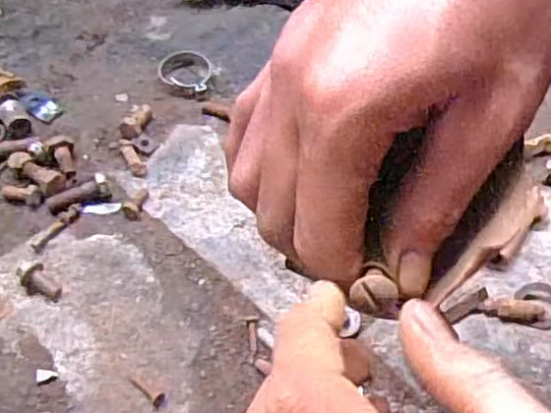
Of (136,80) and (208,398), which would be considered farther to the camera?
(136,80)

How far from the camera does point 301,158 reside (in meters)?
0.181

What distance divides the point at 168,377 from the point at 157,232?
94mm

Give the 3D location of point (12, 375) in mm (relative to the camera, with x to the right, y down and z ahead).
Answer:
(-136, 87, 356)

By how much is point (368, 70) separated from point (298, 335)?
0.066 metres

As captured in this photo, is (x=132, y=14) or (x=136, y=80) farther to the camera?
(x=132, y=14)

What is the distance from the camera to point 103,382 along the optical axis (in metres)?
0.357

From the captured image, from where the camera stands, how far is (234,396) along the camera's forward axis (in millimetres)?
355

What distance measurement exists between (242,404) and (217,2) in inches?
13.13

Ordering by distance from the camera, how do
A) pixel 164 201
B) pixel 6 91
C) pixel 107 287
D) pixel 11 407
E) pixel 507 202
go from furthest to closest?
pixel 6 91
pixel 164 201
pixel 107 287
pixel 11 407
pixel 507 202

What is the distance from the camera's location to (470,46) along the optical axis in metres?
0.166

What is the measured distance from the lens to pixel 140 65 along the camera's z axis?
507 mm

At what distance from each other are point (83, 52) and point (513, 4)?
411 mm

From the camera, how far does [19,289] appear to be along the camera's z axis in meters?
0.386

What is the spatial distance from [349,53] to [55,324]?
268 mm

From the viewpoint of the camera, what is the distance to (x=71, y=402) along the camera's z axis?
34.9 cm

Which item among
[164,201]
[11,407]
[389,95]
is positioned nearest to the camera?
[389,95]

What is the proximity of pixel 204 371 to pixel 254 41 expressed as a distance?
258mm

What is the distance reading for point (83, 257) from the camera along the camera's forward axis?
399mm

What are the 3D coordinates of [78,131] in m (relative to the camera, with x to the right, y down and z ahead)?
(-0.134, -0.051, 0.466)

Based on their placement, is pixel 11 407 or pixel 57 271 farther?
pixel 57 271

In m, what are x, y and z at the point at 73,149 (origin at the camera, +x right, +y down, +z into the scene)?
(-0.134, -0.037, 0.455)

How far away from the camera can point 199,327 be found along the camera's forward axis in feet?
1.237
